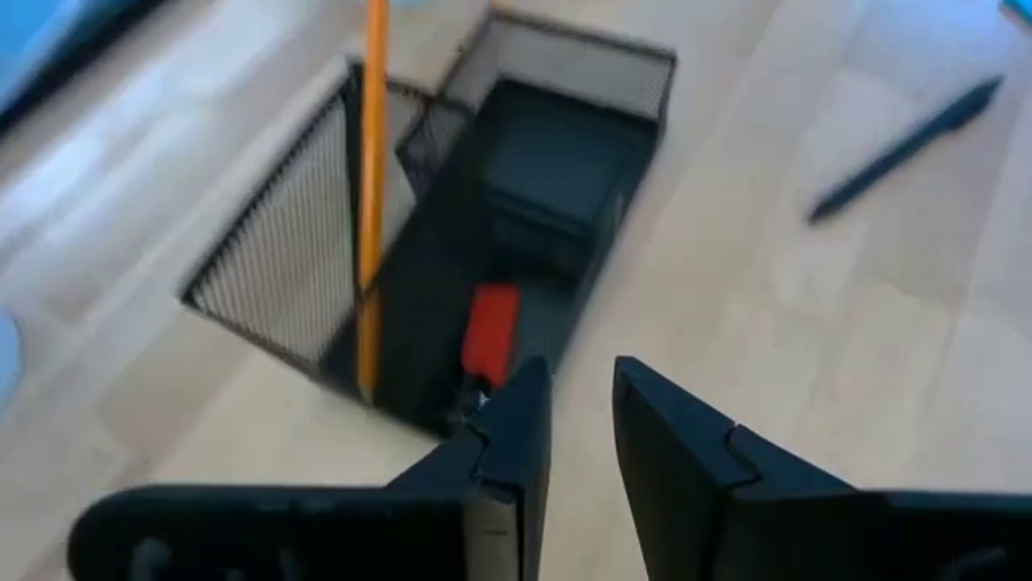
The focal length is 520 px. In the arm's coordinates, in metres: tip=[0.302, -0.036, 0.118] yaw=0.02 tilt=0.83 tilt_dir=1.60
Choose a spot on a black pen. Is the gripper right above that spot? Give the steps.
Black pen: at (969, 105)
Spot straight below the gripper: (549, 476)
Offset right in the picture: about 0.234 m
Offset up in the picture: about 0.187 m
Picture right, in the arm's axes = (cos(yaw), sin(yaw)) = (cos(0.02), sin(0.02)) = (1.000, 0.020)
Picture up, in the arm's axes = (-sin(yaw), cos(yaw)) = (-0.020, 1.000)
Move = offset right * picture right + offset up * picture up = 0.234 * (1.000, 0.020) + 0.187 * (-0.020, 1.000) = (0.230, 0.192) m
New position = tip + move = (0.302, -0.036) + (0.230, 0.192) = (0.532, 0.156) m
Distance to move = sqrt(0.230^2 + 0.192^2) = 0.300 m
Lined up (within 0.02 m)? 0.300 >= 0.02, so no
